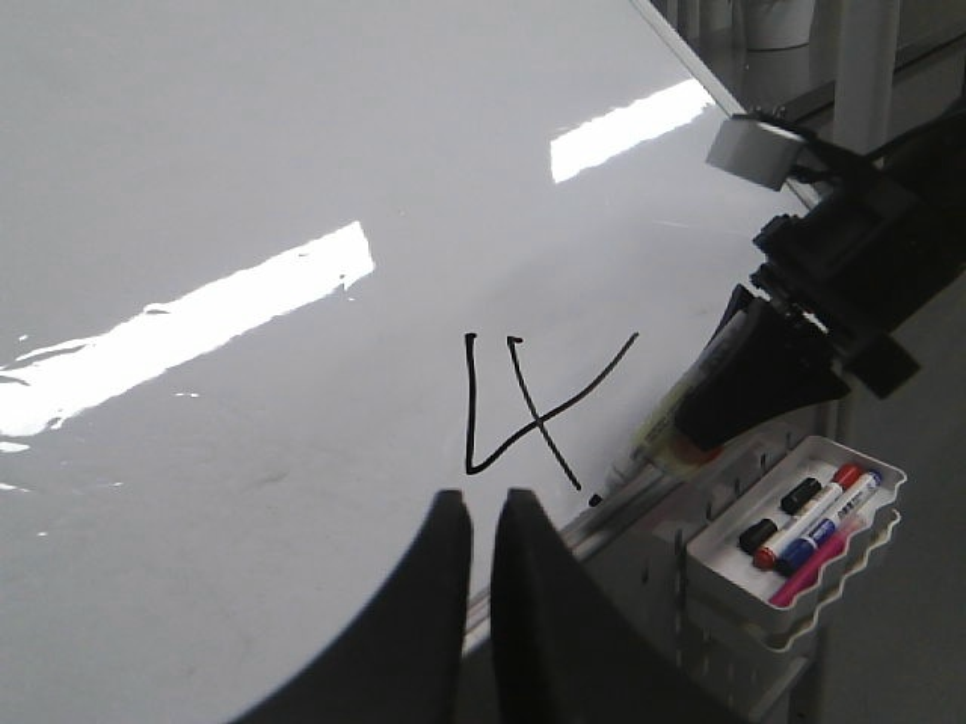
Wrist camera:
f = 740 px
How far do I shift left or right to line up with the whiteboard @ (269, 204)? Tell me briefly.
Answer: The left/right displacement of the whiteboard @ (269, 204) relative to the tool tip is 114 mm left.
Along the gripper's pointing direction, how far is the fingertip plane from the whiteboard @ (269, 204)? Tell me briefly.
Answer: To be level with the whiteboard @ (269, 204), the gripper must still advance 316 mm.
